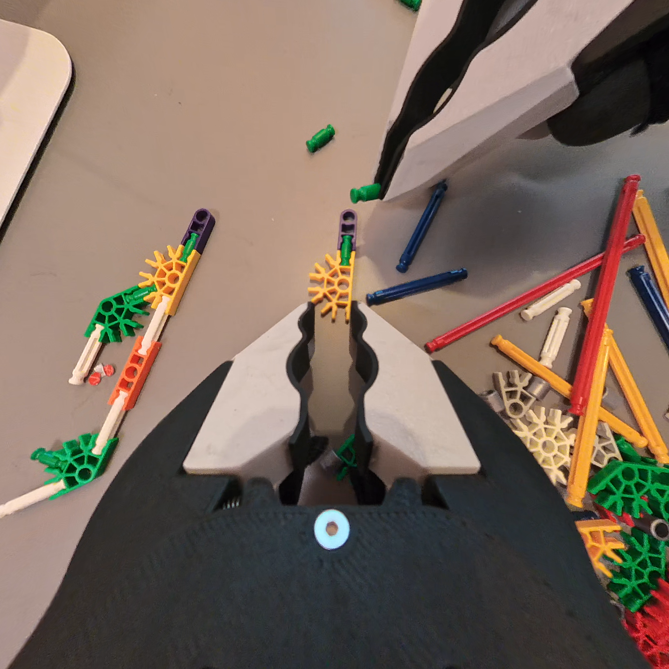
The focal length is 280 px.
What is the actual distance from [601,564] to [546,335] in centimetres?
10.6

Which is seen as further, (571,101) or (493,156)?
(493,156)

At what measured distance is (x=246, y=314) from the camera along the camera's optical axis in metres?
0.155

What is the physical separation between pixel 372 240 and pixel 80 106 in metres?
0.196

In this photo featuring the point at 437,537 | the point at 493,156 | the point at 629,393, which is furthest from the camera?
the point at 493,156

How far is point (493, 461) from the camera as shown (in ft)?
0.210

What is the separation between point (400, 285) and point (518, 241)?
0.237 feet

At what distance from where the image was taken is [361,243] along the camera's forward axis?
0.520ft

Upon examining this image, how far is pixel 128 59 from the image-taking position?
17.4 centimetres

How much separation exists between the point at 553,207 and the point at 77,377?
27.5 cm

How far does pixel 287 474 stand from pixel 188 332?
4.39 inches

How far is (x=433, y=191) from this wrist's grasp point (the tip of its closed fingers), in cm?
8.8

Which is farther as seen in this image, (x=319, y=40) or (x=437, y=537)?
(x=319, y=40)

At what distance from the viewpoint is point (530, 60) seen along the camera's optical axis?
2.80 inches

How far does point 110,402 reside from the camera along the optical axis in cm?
14.5

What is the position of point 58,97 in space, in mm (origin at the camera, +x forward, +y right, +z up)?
(167, -164, 141)

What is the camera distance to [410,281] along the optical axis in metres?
0.155

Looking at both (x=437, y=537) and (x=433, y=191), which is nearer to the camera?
(x=437, y=537)

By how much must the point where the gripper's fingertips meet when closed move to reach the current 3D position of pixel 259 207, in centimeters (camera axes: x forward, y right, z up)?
(1.0, -4.3, 5.8)

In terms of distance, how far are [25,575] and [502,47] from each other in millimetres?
289

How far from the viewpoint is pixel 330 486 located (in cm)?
14.4

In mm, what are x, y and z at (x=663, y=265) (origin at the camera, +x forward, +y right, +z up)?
(148, 173, 36)

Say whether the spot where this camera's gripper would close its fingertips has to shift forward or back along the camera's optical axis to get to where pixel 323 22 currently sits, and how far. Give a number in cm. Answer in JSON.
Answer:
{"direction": "forward", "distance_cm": 2.3}

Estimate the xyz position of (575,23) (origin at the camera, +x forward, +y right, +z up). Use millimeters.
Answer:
(64, 55, 71)

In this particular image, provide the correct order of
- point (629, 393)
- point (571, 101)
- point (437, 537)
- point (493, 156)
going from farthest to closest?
point (493, 156) > point (629, 393) > point (571, 101) > point (437, 537)

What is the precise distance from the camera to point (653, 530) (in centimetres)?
13.0

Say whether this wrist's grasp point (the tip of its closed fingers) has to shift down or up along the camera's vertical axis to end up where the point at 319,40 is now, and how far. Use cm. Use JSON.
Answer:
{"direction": "up", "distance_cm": 16.6}
